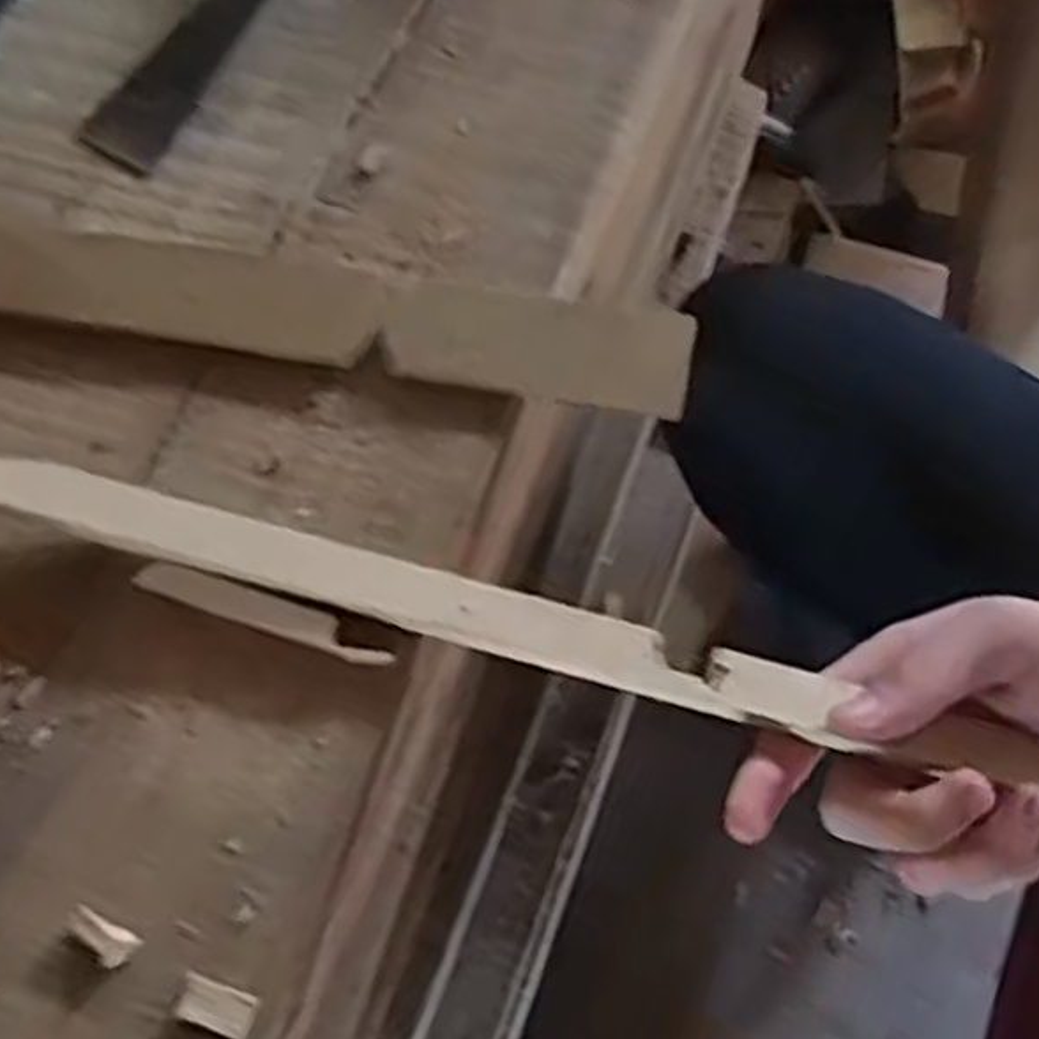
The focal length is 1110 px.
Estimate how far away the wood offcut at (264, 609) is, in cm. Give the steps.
Endpoints: (139, 569), (397, 658)
Physical size ≈ 8.3 cm
Size in pixels = √((397 − 139)² + (658 − 569)²) = 273 px
Depth = focal length × physical size / size in pixels = 1110 × 8.3 / 273 = 33.7 cm
